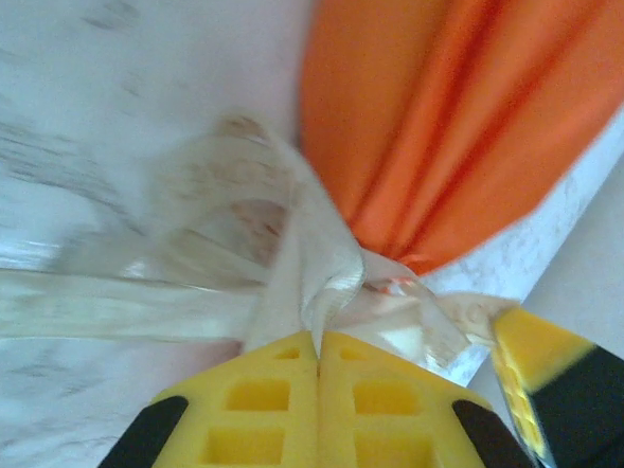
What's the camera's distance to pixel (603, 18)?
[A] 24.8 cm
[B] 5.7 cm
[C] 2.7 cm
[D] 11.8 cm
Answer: D
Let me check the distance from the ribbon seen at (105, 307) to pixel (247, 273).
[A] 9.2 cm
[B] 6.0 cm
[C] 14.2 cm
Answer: B
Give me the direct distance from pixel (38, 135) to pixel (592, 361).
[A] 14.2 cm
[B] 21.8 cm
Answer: B
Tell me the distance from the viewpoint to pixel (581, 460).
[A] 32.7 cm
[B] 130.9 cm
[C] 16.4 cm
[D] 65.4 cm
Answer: C
